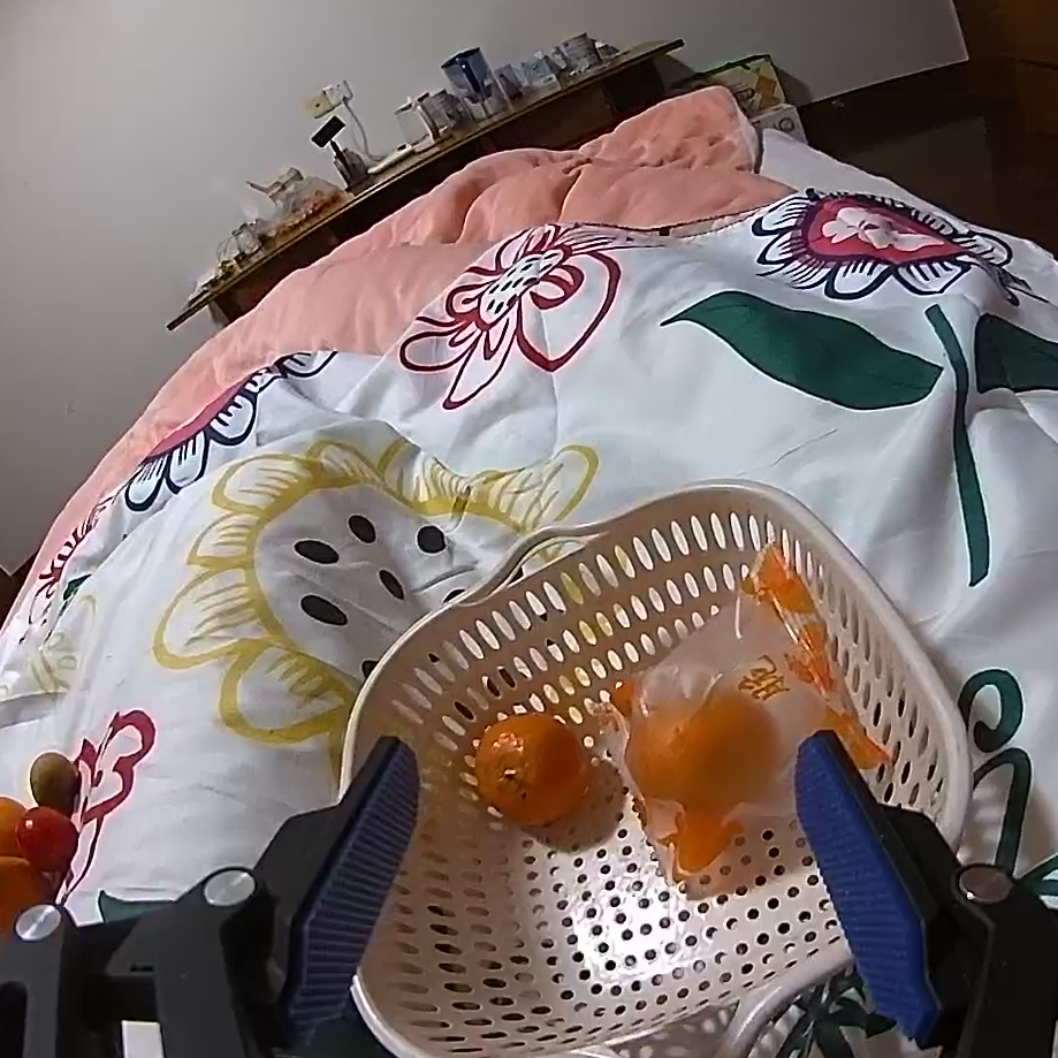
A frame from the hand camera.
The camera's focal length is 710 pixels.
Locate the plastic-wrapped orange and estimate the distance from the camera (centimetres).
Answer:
(706,759), 19.5 centimeters
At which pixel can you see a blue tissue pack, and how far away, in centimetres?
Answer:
I don't see the blue tissue pack anywhere in the frame.
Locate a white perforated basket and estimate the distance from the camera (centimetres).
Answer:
(499,1001), 18.4 centimeters
